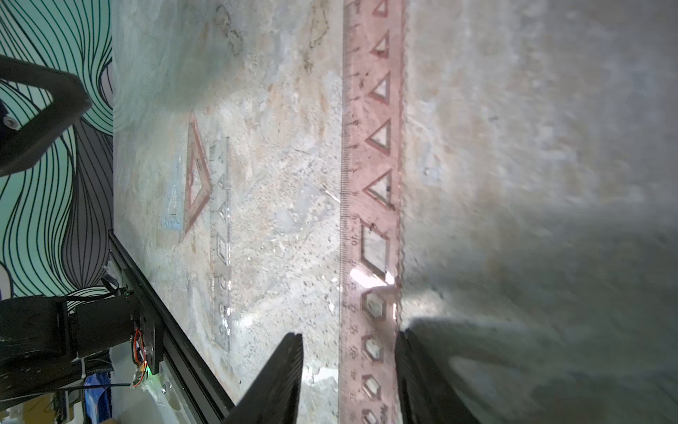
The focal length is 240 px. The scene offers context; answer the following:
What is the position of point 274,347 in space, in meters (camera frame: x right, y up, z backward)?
(-0.044, -0.082, -0.150)

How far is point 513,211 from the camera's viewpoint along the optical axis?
0.07 meters

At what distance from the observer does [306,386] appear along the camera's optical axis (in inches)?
5.22

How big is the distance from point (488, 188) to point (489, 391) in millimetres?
62

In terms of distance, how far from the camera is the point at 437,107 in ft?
0.28

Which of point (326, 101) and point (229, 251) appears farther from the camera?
point (229, 251)

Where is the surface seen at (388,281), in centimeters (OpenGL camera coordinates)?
(1.8, -2.8, -9.8)

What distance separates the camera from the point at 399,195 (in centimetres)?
9.4

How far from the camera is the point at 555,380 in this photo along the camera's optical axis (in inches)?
2.69

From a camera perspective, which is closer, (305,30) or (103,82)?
(305,30)

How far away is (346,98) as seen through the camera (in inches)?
4.23

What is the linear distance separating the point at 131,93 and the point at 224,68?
0.34m

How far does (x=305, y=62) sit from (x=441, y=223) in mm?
100

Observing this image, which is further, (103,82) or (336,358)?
(103,82)

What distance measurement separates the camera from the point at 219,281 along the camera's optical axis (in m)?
0.19

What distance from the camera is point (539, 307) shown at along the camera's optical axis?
0.07 m

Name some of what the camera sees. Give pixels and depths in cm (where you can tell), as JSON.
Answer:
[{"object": "pink triangle", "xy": [196, 176], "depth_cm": 21.5}, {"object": "pinkish stencil ruler", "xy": [370, 183], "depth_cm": 10.1}, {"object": "clear straight ruler", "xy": [220, 239]}]

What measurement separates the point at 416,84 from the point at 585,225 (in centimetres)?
6.5
